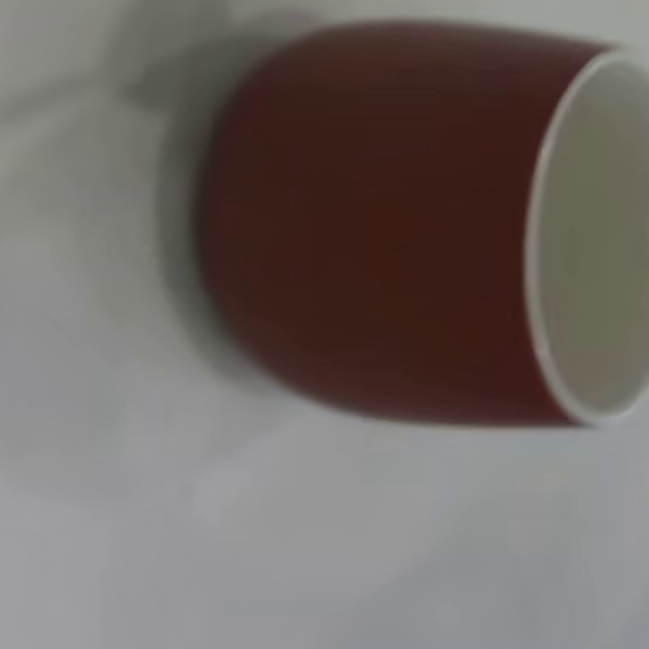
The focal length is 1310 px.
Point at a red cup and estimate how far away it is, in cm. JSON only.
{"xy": [446, 206], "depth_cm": 25.0}
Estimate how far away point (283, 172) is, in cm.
26.9
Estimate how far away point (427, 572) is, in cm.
38.8
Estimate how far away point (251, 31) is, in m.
0.305
